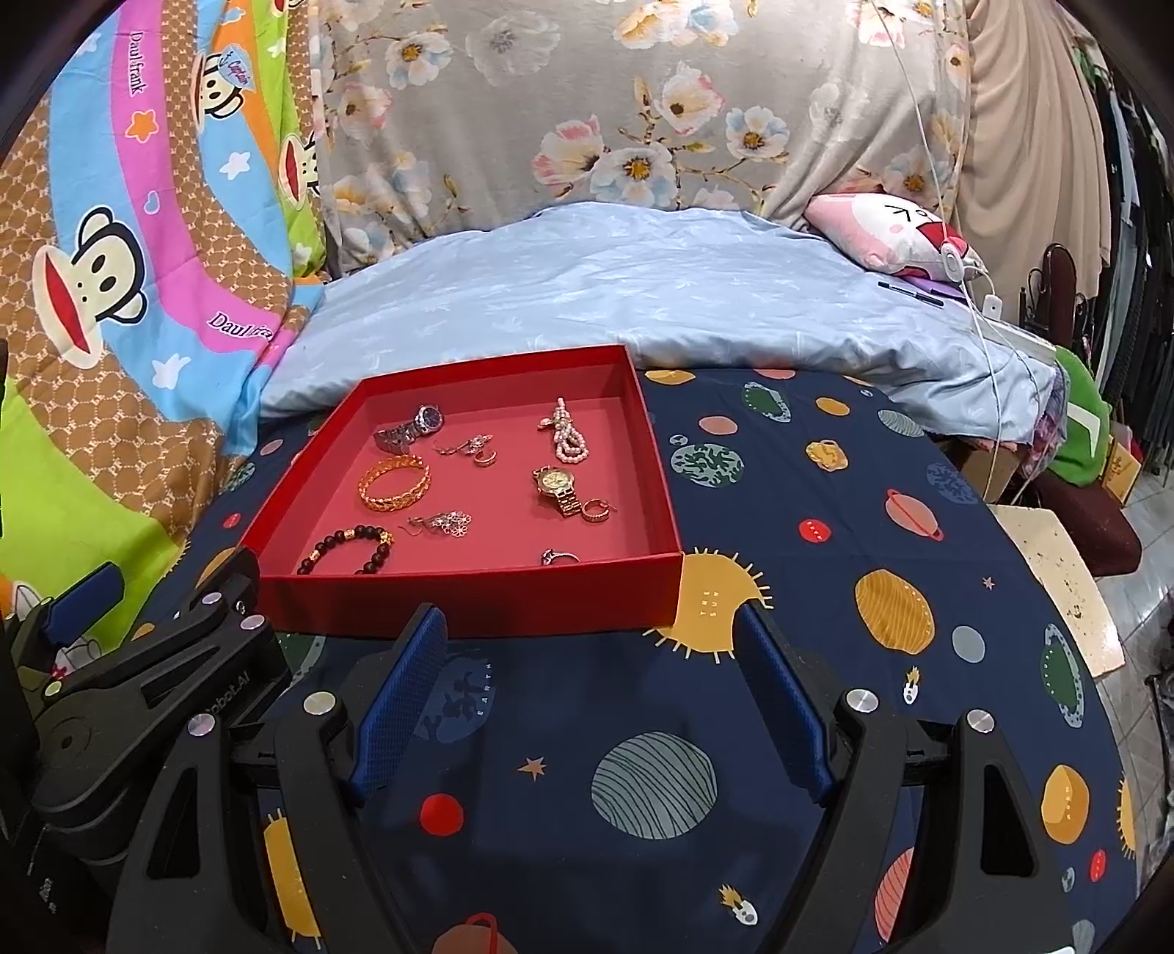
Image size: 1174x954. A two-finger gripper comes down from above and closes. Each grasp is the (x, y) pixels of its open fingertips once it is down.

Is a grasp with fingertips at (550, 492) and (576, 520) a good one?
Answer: No

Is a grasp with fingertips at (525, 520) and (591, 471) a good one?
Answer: Yes

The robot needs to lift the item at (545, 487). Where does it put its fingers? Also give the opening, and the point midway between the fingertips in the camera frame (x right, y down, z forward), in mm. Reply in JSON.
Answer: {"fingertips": [[531, 517], [594, 482]], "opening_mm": 49, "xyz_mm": [-16, 3, 286]}

